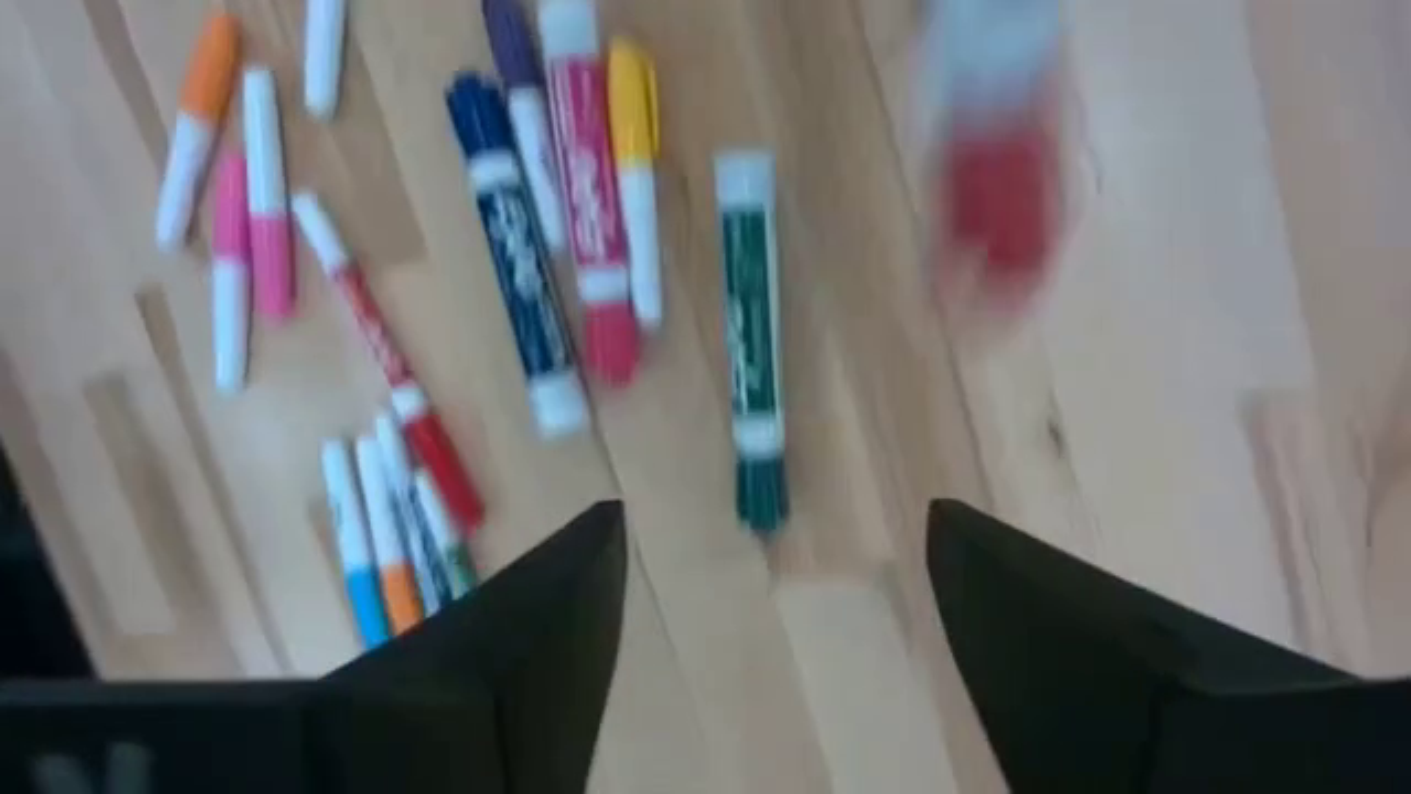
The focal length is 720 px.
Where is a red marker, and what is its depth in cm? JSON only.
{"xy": [428, 440], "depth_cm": 26.1}
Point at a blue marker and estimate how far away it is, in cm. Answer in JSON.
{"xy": [472, 98], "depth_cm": 22.9}
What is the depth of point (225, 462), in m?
0.291
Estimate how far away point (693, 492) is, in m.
0.253
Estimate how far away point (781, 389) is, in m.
0.229
